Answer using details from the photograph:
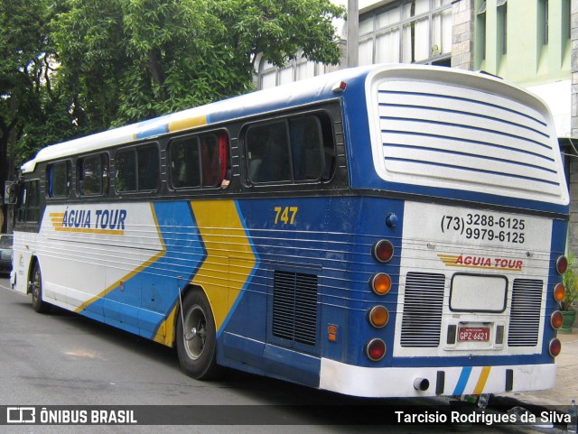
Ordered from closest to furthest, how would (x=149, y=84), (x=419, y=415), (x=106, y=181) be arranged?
(x=419, y=415) < (x=106, y=181) < (x=149, y=84)

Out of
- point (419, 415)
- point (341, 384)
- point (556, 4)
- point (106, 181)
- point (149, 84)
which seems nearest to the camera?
point (341, 384)

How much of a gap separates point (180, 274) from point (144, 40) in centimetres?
811

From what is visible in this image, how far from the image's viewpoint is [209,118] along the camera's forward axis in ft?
28.5

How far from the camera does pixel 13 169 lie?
106 ft

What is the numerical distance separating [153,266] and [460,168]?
4829 mm

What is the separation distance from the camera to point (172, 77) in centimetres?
1638

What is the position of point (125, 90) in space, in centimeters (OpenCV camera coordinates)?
(-395, -306, 1798)

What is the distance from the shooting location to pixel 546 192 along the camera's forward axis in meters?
7.55

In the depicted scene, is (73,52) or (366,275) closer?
(366,275)

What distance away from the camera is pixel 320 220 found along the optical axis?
6.77 meters

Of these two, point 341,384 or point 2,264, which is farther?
point 2,264

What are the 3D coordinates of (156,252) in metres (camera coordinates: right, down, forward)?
(-1.78, 0.47, 9.97)

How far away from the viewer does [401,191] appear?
644cm

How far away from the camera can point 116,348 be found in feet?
36.4

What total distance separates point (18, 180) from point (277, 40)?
684cm

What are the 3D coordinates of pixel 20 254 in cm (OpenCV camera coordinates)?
(-594, 84, 1642)

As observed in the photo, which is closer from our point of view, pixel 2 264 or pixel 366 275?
pixel 366 275

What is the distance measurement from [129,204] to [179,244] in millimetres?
1770

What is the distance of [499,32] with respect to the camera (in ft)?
50.8

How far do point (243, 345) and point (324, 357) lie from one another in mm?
1475

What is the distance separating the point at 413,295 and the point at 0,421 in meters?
3.89

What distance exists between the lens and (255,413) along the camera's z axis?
24.7 feet
